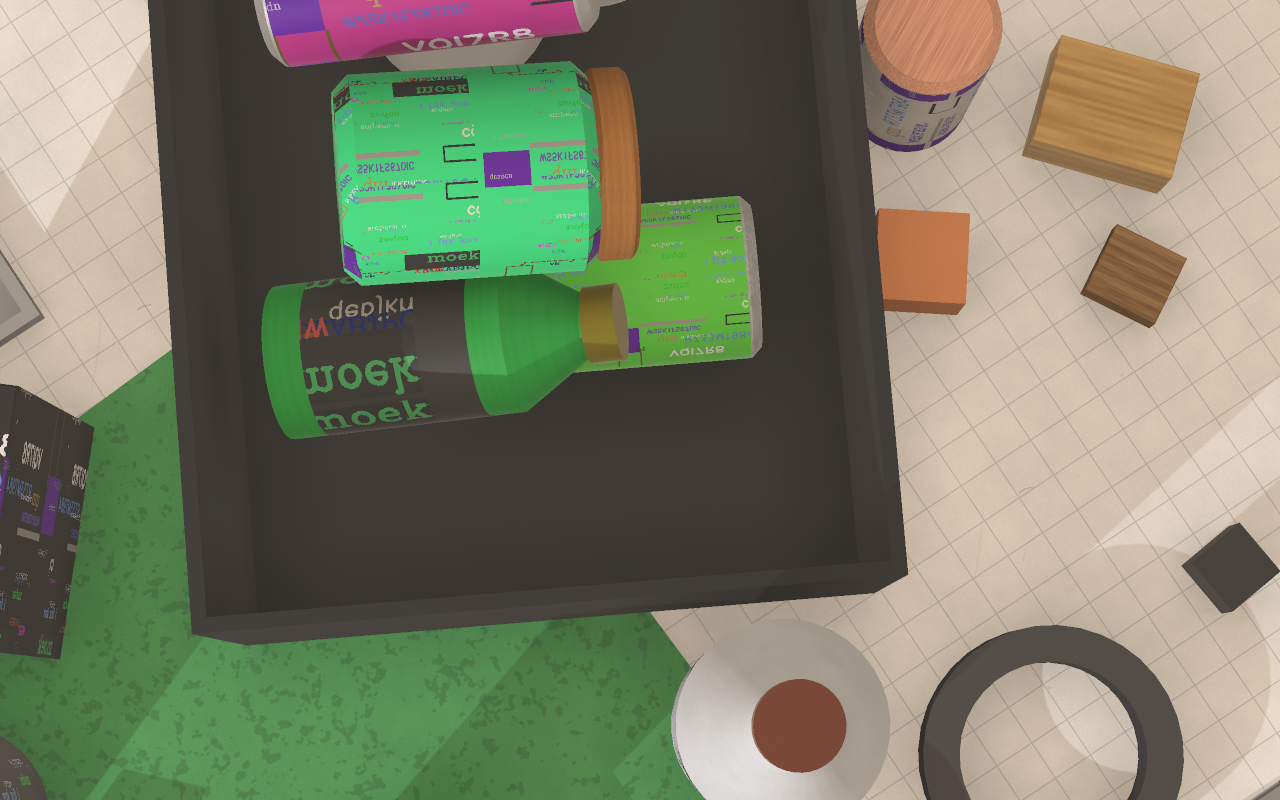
How far is the jar at pixel (485, 171) from the block at pixel (1111, 114) in feet? Roughly is fine.
Answer: 1
How much distance lies between the bottle at pixel (783, 718) and the cube at pixel (923, 260), point to point in feet? Roughly is fine.
Answer: 1
Tell me the distance from the viewpoint to the cube at pixel (923, 260). (Unit: feet) Roughly is fine.
Answer: 4
If I'm looking through this camera, how far away is the block at pixel (1111, 114) in feet? Roughly is fine.
Answer: 4
What's the range from the camera to the bottle at pixel (783, 718) in feet? Roughly is fine.
Answer: 3
From the camera, how far is the jar at pixel (485, 171) in feet? Roughly is fine.
Answer: 4
